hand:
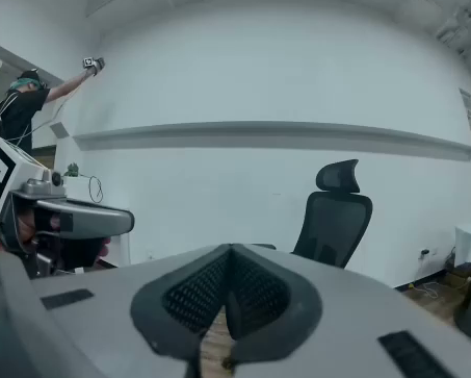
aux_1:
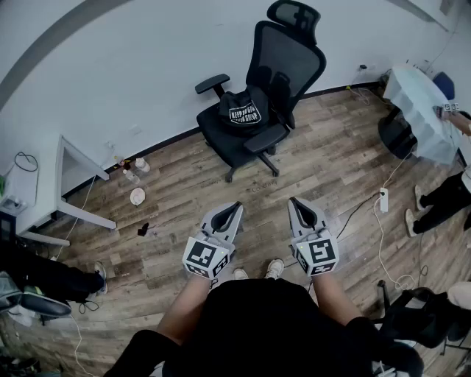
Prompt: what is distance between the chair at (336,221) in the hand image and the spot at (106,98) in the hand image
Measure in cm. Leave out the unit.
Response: 208.2

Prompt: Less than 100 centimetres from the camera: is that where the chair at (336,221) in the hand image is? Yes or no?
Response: yes

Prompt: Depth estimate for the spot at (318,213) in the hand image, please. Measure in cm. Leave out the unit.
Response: 90.3

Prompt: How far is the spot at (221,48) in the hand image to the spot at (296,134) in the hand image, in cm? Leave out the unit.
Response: 91.3

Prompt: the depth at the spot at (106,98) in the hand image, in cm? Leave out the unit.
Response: 110.9

